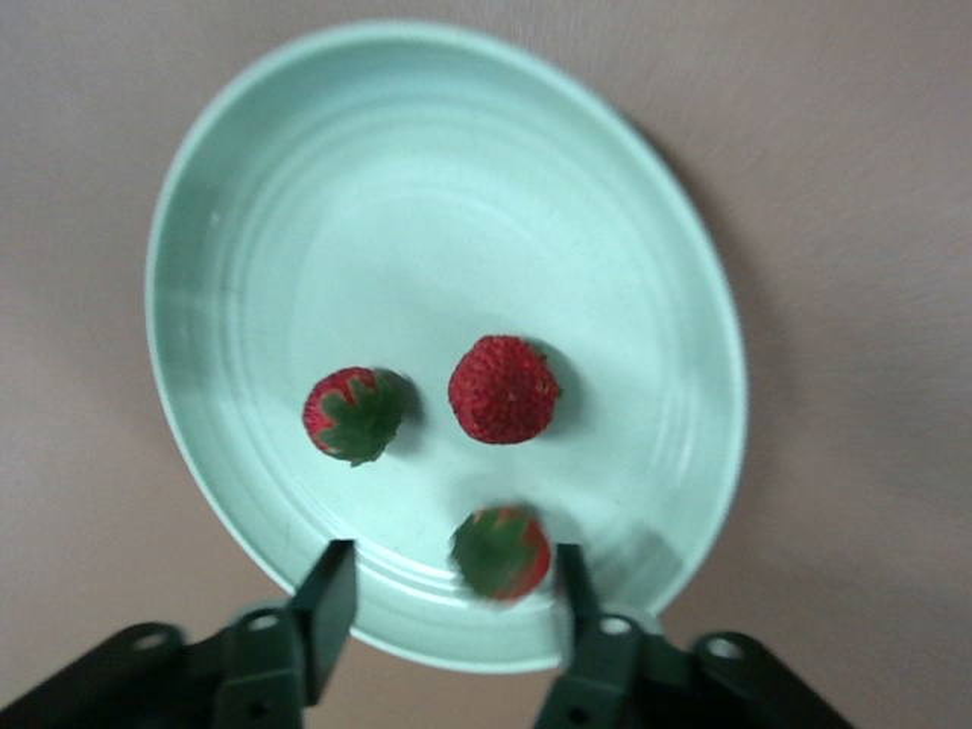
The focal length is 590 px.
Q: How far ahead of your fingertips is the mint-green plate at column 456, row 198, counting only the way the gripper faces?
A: 2.0 cm from the fingertips.
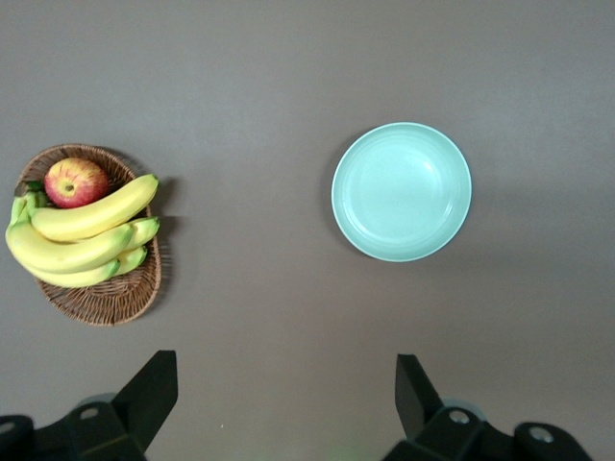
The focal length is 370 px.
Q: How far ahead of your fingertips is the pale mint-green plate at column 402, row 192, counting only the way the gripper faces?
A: 39.3 cm from the fingertips.
